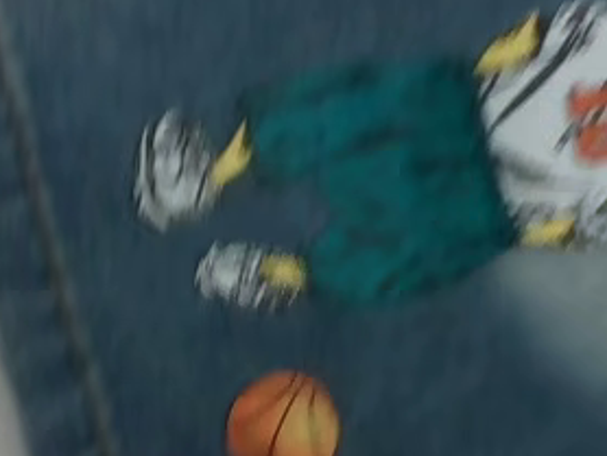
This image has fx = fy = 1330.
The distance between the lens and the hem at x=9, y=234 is 30.5 cm.
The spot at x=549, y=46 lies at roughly 32.8 cm from the camera.
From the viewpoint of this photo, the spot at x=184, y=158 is 31.5 cm away.
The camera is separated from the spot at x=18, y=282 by 30.6 cm.
